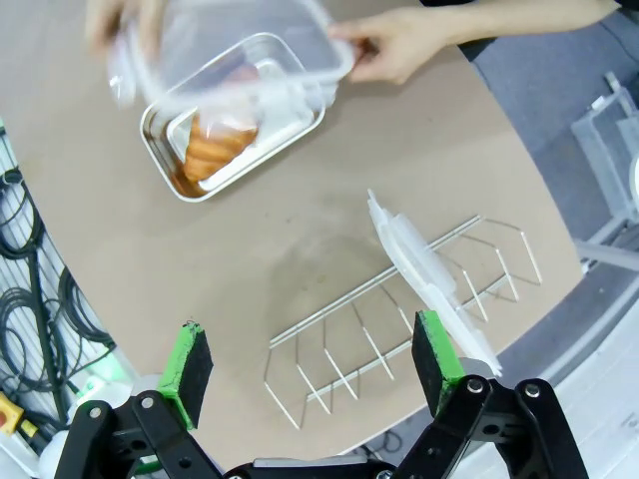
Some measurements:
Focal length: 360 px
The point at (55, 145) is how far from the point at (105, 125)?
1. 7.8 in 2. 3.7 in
2.
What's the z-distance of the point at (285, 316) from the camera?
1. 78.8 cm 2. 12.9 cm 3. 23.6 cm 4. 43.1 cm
4.
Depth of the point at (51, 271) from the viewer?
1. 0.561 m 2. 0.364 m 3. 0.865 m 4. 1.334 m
1.
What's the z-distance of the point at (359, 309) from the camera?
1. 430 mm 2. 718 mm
1.
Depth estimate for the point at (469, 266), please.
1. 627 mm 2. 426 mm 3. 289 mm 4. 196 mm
2.
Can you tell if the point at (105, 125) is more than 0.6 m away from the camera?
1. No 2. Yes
1.
